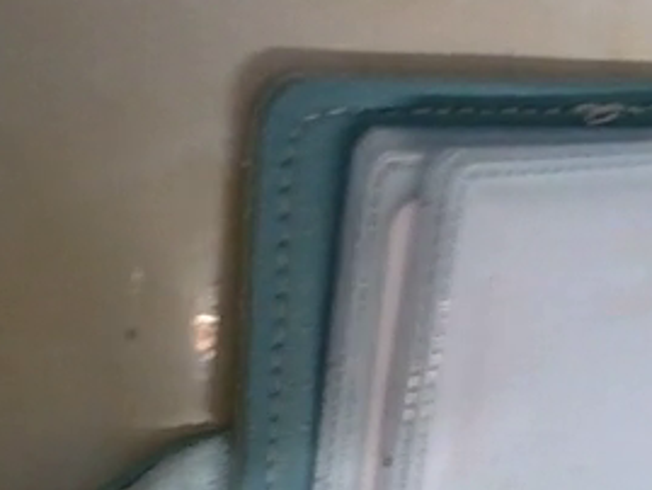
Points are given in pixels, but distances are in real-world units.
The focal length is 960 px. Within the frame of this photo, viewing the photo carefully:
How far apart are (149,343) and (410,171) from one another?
0.110ft

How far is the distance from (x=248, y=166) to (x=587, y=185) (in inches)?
1.49

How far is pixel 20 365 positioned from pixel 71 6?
0.036 m

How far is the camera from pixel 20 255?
3.67 inches

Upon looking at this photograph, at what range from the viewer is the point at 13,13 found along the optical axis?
8.5 cm

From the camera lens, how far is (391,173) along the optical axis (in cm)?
9.8

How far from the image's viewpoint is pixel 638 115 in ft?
0.380

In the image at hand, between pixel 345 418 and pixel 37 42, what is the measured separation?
5.1 cm

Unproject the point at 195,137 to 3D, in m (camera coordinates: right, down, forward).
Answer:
(-0.013, -0.011, 0.097)

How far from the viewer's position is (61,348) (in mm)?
99

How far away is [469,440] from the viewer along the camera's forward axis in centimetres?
11.1

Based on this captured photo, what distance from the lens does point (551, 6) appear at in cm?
10.9

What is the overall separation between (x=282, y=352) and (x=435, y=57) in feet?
0.120

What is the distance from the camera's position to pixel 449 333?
104 millimetres

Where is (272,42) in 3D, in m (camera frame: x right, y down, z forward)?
(-0.005, -0.020, 0.096)

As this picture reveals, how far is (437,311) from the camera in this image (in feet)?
0.338

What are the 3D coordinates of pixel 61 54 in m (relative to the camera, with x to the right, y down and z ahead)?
(-0.024, -0.017, 0.088)

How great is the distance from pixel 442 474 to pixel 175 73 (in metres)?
0.055
